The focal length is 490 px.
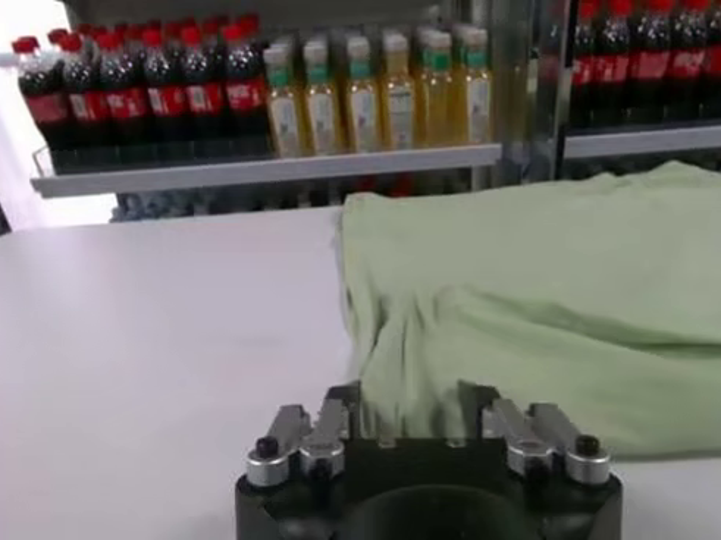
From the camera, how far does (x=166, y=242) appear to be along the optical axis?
427mm

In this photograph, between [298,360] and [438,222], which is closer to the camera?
[298,360]

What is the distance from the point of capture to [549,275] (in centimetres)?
33.2

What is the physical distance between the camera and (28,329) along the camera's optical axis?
0.324 m

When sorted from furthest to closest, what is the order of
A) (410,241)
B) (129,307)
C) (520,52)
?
1. (520,52)
2. (410,241)
3. (129,307)

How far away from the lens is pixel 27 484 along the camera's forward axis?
0.704 feet

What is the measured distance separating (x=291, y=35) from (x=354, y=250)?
783 millimetres

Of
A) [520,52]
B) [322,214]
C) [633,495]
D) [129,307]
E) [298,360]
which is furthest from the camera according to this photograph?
[520,52]

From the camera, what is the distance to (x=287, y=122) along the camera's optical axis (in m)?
0.901

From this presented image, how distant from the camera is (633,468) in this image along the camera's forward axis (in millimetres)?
194

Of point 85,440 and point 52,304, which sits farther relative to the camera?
point 52,304

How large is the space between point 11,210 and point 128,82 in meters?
1.146

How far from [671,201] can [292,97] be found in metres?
0.662

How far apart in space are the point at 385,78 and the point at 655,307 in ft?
2.352

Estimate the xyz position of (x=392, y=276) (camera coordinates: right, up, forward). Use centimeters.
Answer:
(2.3, -0.5, 34.4)

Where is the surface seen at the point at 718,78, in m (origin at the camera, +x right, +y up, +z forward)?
(0.676, 0.361, 0.880)

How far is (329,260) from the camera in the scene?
1.238ft

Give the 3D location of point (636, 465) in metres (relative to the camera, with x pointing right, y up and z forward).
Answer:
(0.116, -0.082, 0.195)

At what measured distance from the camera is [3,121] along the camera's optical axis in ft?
5.079

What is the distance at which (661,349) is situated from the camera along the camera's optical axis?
0.850 feet

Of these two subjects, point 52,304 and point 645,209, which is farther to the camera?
point 645,209

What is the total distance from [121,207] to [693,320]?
1195mm

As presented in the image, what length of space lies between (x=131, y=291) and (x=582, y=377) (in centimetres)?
30.7
